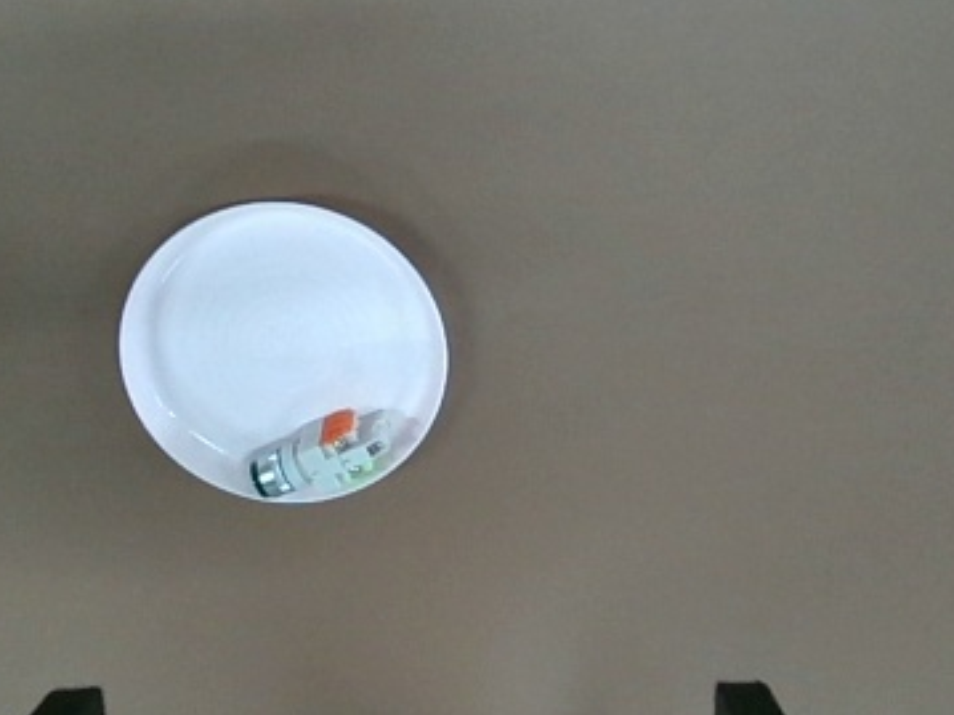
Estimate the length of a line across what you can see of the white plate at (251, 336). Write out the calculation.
Real size ≈ 18.1 cm
Edge pixels: (122, 376), (438, 315)
Size in pixels = sqrt((438 - 122)^2 + (376 - 315)^2) = 322 px
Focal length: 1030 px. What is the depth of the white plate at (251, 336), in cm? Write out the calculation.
Depth = focal length * real size / size in pixels = 1030 * 18.1 / 322 = 57.9 cm
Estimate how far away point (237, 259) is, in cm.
56.9
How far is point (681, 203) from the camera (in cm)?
56.8
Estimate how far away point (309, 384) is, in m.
0.60
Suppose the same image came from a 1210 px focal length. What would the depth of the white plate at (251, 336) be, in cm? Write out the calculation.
Depth = focal length * real size / size in pixels = 1210 * 18.1 / 322 = 68.0 cm
